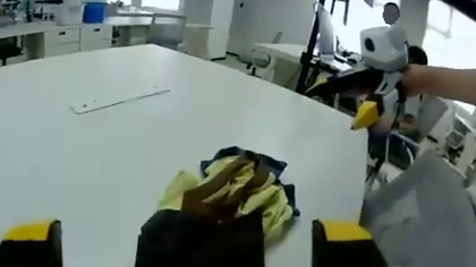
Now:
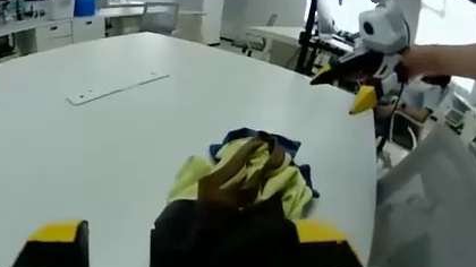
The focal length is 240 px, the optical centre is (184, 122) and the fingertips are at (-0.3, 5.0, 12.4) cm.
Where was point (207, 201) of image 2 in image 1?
[190, 213]
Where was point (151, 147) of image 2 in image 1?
[146, 159]
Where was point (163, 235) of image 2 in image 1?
[149, 241]
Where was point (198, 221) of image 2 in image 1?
[181, 230]
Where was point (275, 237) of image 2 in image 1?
[253, 248]
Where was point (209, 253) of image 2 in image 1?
[189, 259]
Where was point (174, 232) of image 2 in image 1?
[158, 238]
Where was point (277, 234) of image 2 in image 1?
[254, 246]
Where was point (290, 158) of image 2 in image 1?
[274, 178]
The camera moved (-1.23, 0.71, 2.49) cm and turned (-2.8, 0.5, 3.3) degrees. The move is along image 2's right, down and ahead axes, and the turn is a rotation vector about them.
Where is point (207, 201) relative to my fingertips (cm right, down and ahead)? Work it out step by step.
Match in image 1: (190, 213)
Lens distortion: too large to triangulate
Depth by eye ≈ 20.7 cm
Right of the camera ≈ 2.1 cm
Down from the camera ≈ 7.2 cm
From the fingertips = (right, down, depth) - fingertips = (2.1, 7.2, 20.7) - (-0.3, 5.0, 12.4) = (2.4, 2.2, 8.3) cm
Would the fingertips close on that exact spot? no
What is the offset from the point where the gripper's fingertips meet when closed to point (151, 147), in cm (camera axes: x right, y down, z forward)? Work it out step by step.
Match in image 1: (146, 159)
Lens distortion: small
Corrected for the turn = (146, 159) rotated by (2.8, -0.5, -3.3) degrees = (146, 149)
Disparity in x = 146 - 151 = -5 px, too small to triangulate
Depth by eye ≈ 37.7 cm
Right of the camera = (x - centre x) · depth / focal length = (151 - 184) · 37.7 / 240 = -5.2 cm
Down from the camera = (y - centre y) · depth / focal length = (147 - 122) · 37.7 / 240 = 3.9 cm
From the fingertips = (right, down, depth) - fingertips = (-5.2, 3.9, 37.7) - (-0.3, 5.0, 12.4) = (-4.9, -1.1, 25.3) cm
Would the fingertips close on that exact spot? no
